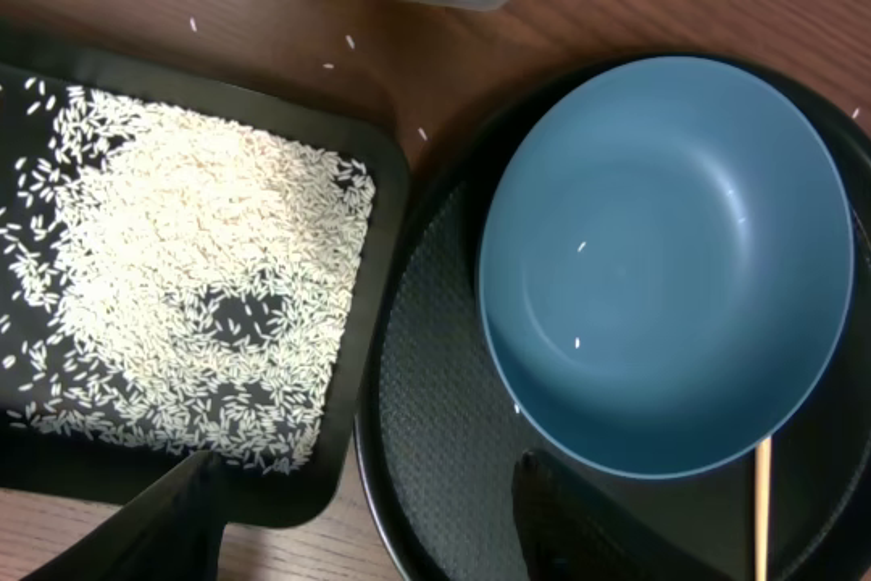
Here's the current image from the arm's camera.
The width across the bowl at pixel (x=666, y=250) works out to 19.1 centimeters.
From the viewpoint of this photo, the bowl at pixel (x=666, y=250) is 29.6 centimeters away.
